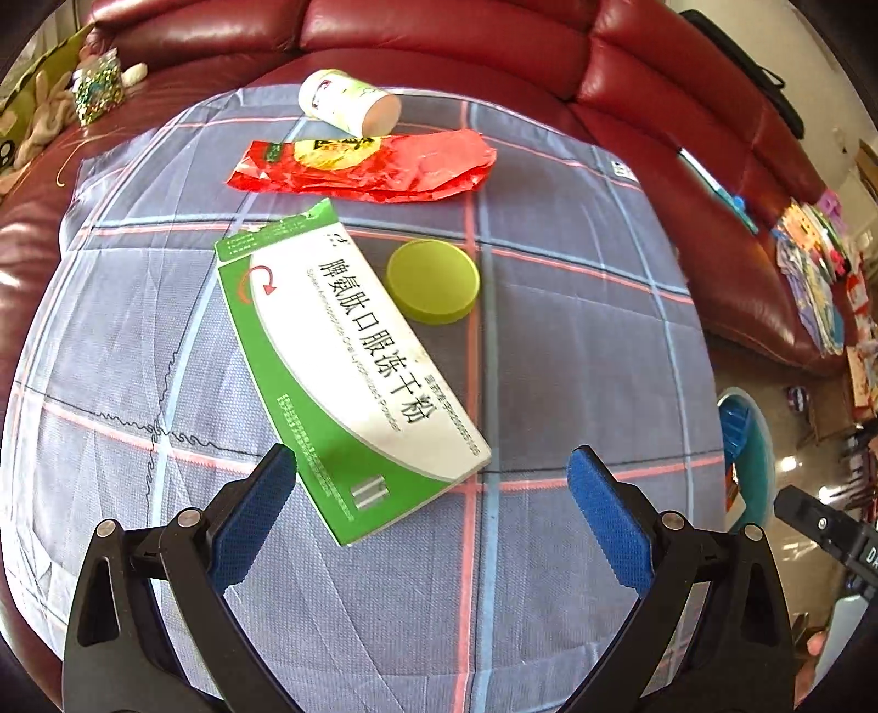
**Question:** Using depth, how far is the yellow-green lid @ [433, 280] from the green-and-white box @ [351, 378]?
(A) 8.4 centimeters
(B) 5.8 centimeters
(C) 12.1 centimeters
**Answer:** A

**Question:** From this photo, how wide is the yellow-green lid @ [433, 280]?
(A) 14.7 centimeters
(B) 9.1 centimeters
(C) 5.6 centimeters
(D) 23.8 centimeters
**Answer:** C

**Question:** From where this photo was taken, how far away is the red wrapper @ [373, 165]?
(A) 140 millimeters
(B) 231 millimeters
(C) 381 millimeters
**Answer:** B

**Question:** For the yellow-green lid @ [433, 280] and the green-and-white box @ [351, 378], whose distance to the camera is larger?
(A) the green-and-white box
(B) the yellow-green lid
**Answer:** B

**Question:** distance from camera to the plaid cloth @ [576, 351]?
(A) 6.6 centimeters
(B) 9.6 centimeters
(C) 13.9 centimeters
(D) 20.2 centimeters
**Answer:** D

